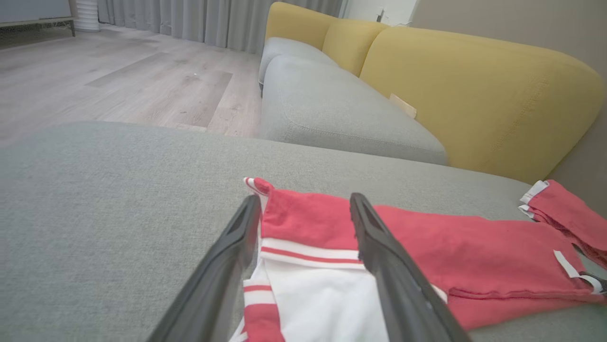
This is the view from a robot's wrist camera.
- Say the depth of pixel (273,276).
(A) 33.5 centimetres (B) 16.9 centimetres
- (B)
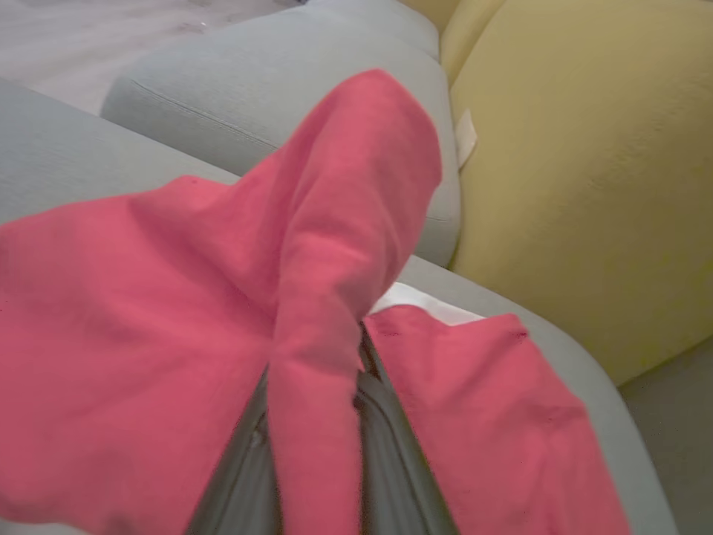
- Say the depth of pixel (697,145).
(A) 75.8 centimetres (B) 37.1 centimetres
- (B)
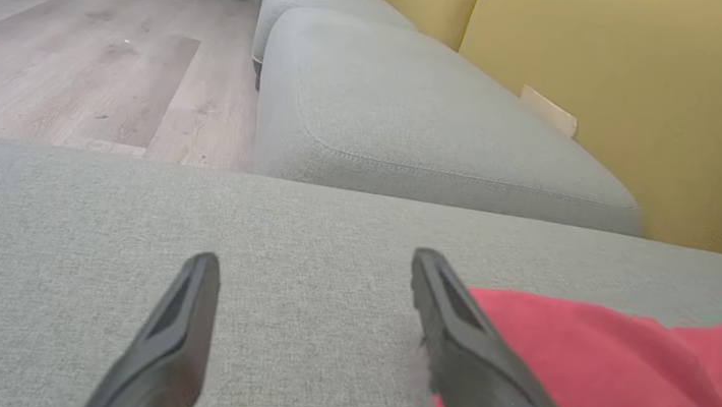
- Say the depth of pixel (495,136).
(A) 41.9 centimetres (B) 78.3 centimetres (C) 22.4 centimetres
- (B)
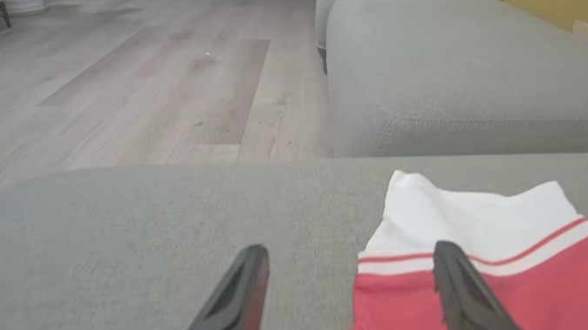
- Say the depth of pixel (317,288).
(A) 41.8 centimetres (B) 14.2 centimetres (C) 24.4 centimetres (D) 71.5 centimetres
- (C)
